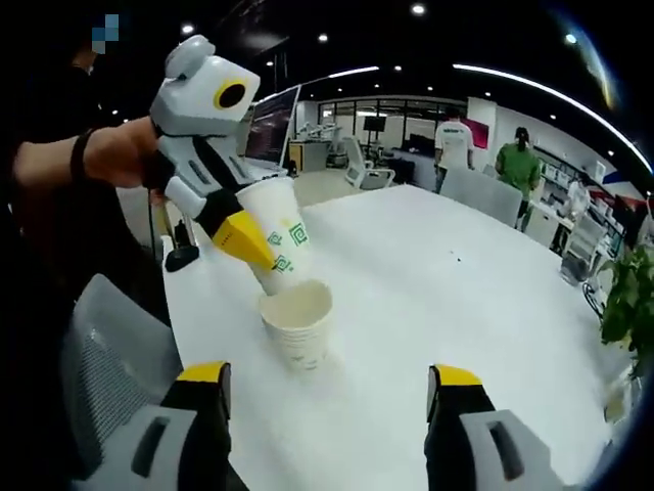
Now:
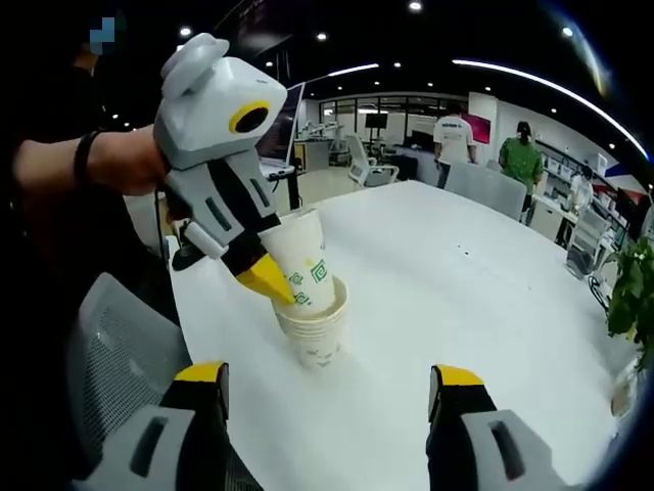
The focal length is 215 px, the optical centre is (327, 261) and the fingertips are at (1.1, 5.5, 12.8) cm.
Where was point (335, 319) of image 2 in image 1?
[321, 326]
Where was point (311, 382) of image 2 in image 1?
[298, 386]
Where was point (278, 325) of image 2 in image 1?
[266, 332]
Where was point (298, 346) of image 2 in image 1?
[285, 352]
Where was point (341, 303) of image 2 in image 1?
[327, 310]
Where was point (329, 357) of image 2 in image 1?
[315, 363]
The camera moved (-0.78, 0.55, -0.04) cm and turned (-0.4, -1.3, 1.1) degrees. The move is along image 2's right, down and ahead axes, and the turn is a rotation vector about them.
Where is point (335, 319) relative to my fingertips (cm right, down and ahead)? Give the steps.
Match in image 1: (321, 326)
Lens distortion: small
With the camera's turn undone = (321, 326) rotated by (0.4, 1.3, -1.1) degrees = (327, 324)
Shift in x = 327 - 335 = -8 px, too small to triangulate
Depth ~ 19.7 cm
Right of the camera ~ 0.8 cm
Down from the camera ~ 5.5 cm
Offset = (right, down, depth) - fingertips = (0.8, 5.5, 19.7) - (1.1, 5.5, 12.8) = (-0.3, 0.0, 6.9) cm
Is that point where the fingertips would close? no
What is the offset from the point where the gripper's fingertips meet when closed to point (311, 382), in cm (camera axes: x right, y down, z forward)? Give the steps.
Match in image 1: (298, 386)
Lens distortion: too large to triangulate
Depth ~ 23.5 cm
Right of the camera ~ -2.0 cm
Down from the camera ~ 14.8 cm
Offset = (right, down, depth) - fingertips = (-2.0, 14.8, 23.5) - (1.1, 5.5, 12.8) = (-3.1, 9.3, 10.7) cm
Is that point where the fingertips would close? no
